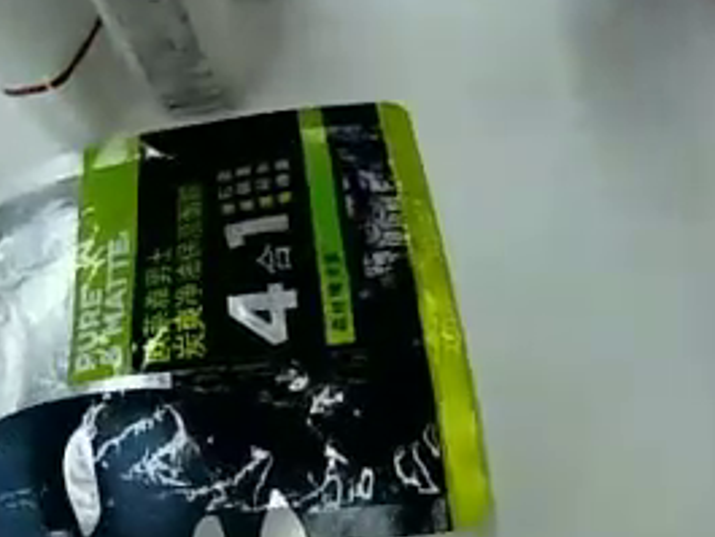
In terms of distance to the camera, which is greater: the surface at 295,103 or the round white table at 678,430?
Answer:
The surface at 295,103.
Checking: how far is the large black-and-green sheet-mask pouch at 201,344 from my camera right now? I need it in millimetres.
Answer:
126 millimetres.
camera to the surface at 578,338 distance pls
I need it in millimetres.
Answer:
133 millimetres.
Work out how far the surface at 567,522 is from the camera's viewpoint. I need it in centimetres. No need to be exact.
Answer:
12 centimetres.
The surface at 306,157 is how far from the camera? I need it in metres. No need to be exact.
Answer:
0.15 metres.
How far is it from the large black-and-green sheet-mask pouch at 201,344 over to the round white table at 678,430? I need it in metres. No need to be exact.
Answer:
0.12 metres.
